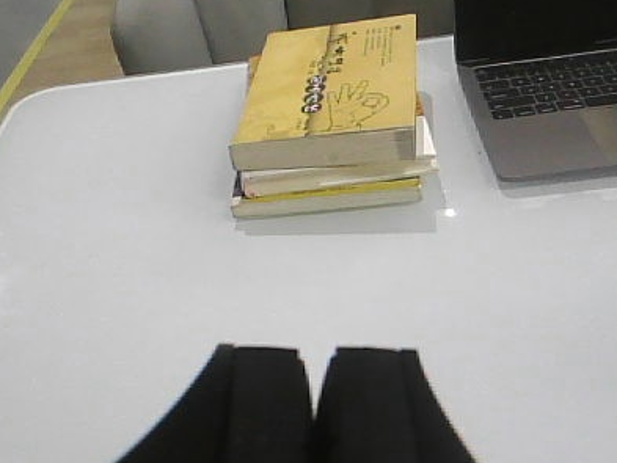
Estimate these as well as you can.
1. Kindly provide the distance between the surface at (x=124, y=129) and the surface at (x=501, y=297).
(A) 613 mm (B) 431 mm
B
2. Find the distance between the surface at (x=473, y=66) and the surface at (x=578, y=10).
(A) 111 mm (B) 68 mm (C) 181 mm
A
3. If you measured from the camera, would the surface at (x=501, y=297) or the surface at (x=124, y=129) be closer?
(A) the surface at (x=124, y=129) (B) the surface at (x=501, y=297)
B
4. Which is closest to the camera between the surface at (x=36, y=416) and the surface at (x=545, y=170)?
(A) the surface at (x=545, y=170) (B) the surface at (x=36, y=416)
B
